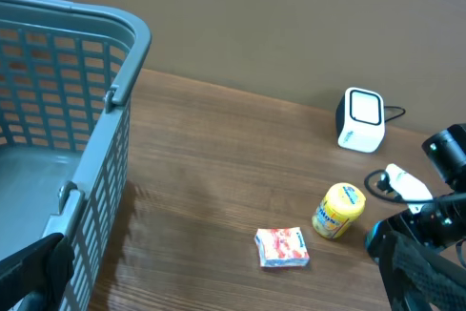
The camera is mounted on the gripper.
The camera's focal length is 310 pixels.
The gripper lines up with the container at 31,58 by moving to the left.
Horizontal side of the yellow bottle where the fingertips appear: left
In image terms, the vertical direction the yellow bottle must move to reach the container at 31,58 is up.
